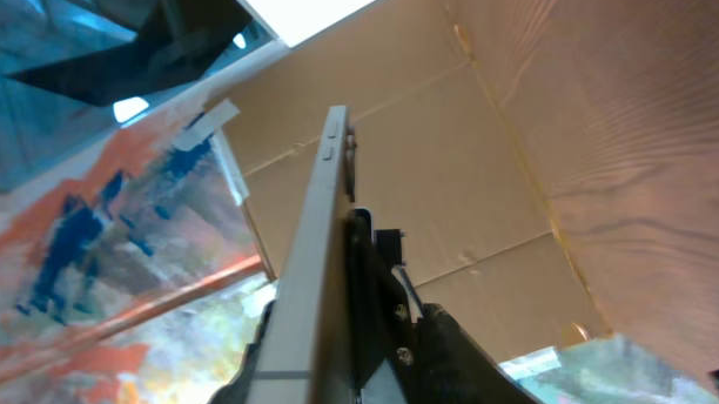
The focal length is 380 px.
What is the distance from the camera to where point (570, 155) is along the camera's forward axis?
1.702ft

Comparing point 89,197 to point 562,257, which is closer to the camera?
point 562,257

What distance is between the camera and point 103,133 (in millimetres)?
986

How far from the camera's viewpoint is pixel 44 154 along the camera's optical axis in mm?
1037

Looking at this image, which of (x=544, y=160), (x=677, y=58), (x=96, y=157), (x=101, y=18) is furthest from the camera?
(x=96, y=157)

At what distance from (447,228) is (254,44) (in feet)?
1.979

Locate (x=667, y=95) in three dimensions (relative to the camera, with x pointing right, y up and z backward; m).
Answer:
(0.230, 0.079, -0.287)

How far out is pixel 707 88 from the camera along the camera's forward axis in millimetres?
251

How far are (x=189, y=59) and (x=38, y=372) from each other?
956 mm

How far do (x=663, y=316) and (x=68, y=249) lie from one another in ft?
4.209

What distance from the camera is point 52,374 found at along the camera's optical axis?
1014 millimetres

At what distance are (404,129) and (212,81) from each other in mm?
480

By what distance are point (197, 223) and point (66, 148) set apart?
47.0cm

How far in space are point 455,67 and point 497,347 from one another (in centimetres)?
57.6

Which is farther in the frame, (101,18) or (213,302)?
(213,302)

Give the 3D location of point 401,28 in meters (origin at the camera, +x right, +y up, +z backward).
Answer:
(0.088, 0.366, -0.805)

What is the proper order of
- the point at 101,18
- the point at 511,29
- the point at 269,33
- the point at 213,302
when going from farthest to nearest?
the point at 213,302
the point at 269,33
the point at 101,18
the point at 511,29

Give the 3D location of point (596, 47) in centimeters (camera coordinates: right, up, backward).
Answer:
(21.6, 14.1, -35.0)

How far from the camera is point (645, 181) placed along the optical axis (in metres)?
0.369

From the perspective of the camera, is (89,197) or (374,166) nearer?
(374,166)

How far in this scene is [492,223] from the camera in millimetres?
771

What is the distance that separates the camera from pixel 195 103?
91.4 centimetres

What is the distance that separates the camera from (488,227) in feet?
2.535
